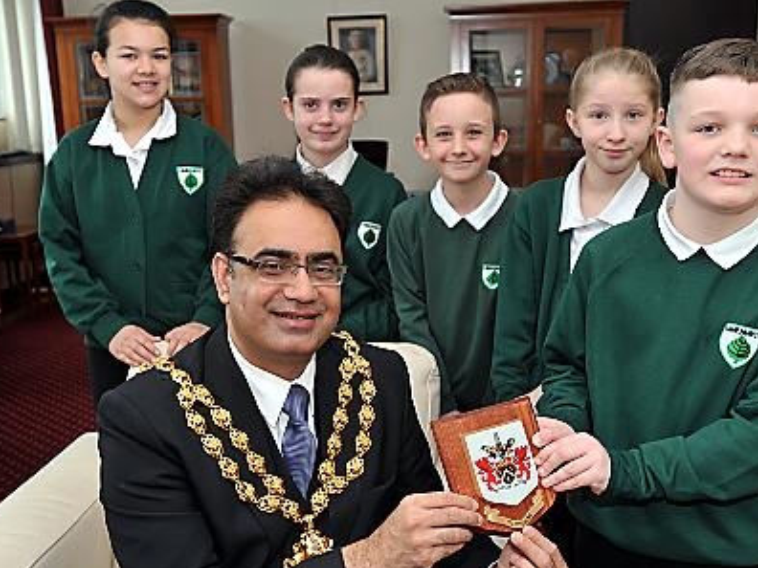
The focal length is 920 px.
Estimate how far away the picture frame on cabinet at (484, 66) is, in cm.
622.7
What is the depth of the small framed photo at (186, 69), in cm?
645.7
